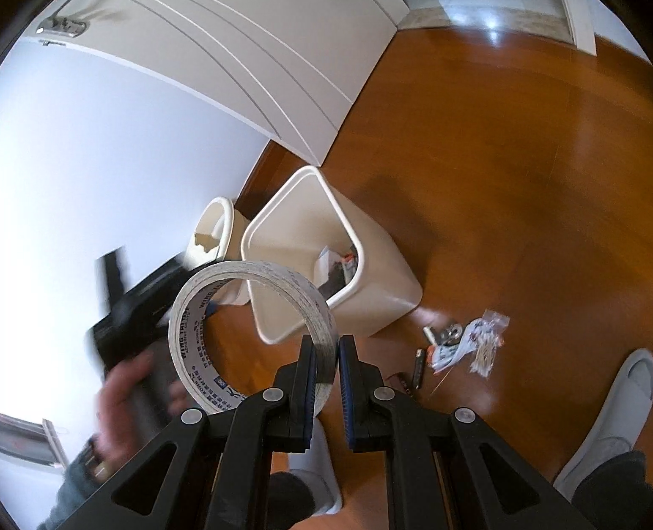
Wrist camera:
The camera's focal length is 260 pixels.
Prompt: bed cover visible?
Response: no

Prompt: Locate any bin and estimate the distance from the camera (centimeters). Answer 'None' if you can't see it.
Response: [384, 280], 37.5 cm

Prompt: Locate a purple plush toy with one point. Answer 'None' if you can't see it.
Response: None

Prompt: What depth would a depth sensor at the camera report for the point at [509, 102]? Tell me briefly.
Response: Somewhere near 44.7 cm.

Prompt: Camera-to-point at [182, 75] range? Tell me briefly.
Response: Roughly 41.8 cm.

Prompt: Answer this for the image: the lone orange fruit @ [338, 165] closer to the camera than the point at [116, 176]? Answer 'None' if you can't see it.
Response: None

